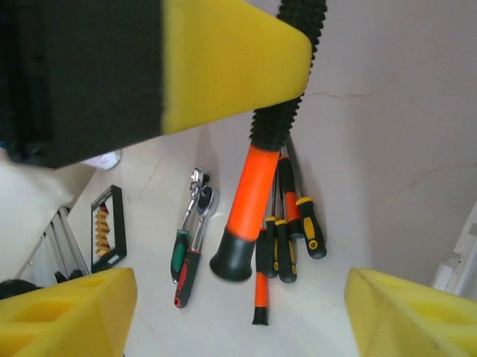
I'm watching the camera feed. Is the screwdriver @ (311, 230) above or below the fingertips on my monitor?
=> Above.
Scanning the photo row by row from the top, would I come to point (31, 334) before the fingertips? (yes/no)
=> No.
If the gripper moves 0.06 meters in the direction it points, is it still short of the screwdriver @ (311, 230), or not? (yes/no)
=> Yes.
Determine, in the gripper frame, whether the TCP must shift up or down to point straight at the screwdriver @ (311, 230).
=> Down.
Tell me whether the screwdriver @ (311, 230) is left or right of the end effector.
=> right
